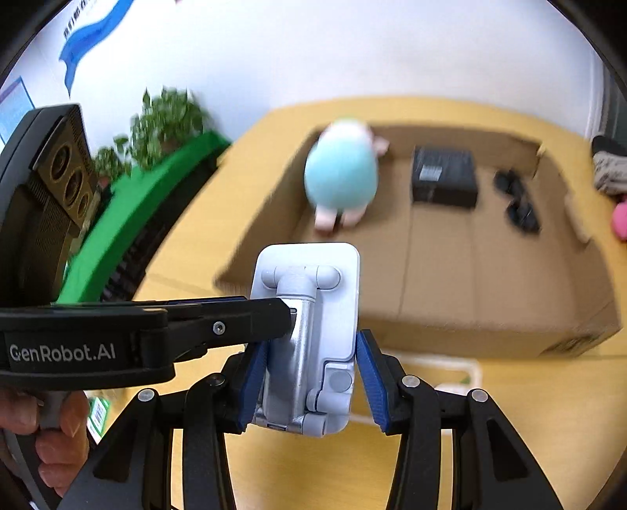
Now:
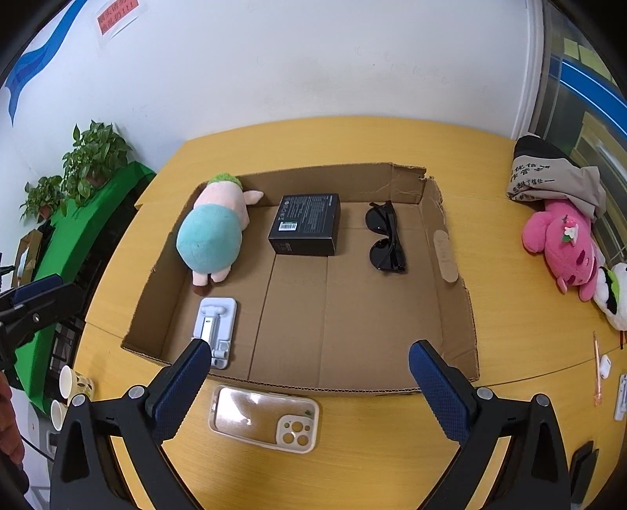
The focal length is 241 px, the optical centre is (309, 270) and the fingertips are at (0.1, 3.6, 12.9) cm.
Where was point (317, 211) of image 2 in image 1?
[458, 163]
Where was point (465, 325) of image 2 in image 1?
[600, 283]
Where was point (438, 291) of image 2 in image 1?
[564, 254]
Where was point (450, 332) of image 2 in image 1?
[583, 292]
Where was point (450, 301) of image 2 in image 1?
[580, 261]
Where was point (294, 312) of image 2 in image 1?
[444, 258]
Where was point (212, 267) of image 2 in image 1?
[349, 201]
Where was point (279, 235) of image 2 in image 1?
[423, 180]
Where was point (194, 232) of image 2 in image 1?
[334, 156]
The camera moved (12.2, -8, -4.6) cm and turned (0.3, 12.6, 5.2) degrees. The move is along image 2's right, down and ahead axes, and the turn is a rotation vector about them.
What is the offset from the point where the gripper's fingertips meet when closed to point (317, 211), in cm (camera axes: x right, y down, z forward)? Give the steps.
Same point in image 1: (458, 163)
Lens distortion: too large to triangulate
Depth ≈ 36.7 cm
Right of the camera = (x - centre x) * depth / focal length = (317 - 309) * 36.7 / 241 = 1.2 cm
Down from the camera = (y - centre y) * depth / focal length = (211 - 270) * 36.7 / 241 = -9.0 cm
From the fingertips = (right, down, depth) - fingertips = (1.2, -9.0, 36.7) - (0.1, 3.6, 12.9) = (1.1, -12.6, 23.8) cm
Would closing now pinch that exact spot? no
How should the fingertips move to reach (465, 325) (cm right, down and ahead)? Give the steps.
Same point in image 1: (600, 283)
Lens distortion: too large to triangulate
Depth ≈ 22.4 cm
Right of the camera ≈ 17.5 cm
Down from the camera ≈ 6.2 cm
From the fingertips = (right, down, depth) - fingertips = (17.5, 6.2, 22.4) - (0.1, 3.6, 12.9) = (17.4, 2.6, 9.5) cm
Would closing now pinch that exact spot? no
